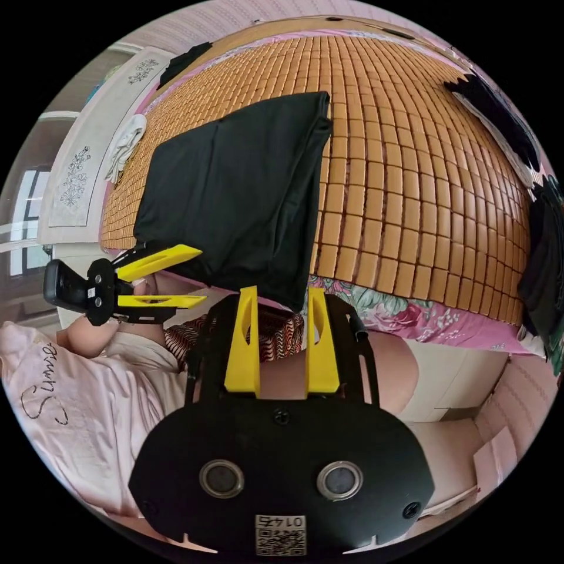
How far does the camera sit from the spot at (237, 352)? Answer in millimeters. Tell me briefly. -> The estimated depth of the spot at (237, 352) from the camera is 70 mm.
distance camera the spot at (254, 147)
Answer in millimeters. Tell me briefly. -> The spot at (254, 147) sits 176 mm from the camera.
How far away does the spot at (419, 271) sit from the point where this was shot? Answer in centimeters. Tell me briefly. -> From the viewpoint of this photo, the spot at (419, 271) is 13.6 cm away.
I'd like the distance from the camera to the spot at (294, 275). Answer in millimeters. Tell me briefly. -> The spot at (294, 275) appears at a camera distance of 185 mm.
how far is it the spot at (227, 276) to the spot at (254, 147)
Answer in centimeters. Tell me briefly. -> The spot at (254, 147) lies at a distance from the spot at (227, 276) of about 18.9 cm.
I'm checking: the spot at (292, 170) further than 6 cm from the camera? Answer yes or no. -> yes
